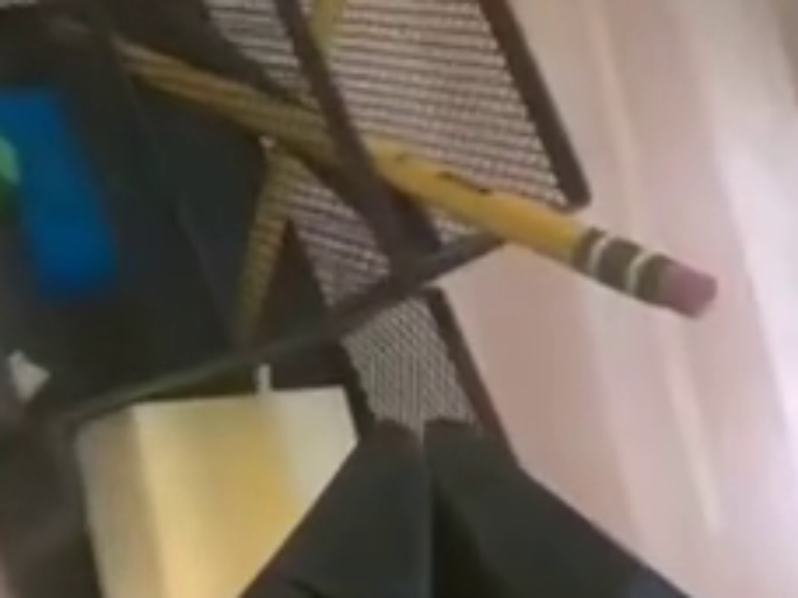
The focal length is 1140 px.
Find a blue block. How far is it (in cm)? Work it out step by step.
Pixel: (57, 194)
Edge pixels: (22, 87), (86, 298)
Span in the image = sqrt((86 - 22)^2 + (298 - 87)^2) = 220 px
Physical span: about 5.2 cm
Distance = focal length * physical span / span in the image = 1140 * 5.2 / 220 = 26.9 cm
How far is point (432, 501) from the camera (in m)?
0.087
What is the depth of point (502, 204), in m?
0.182
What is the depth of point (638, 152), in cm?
40.9
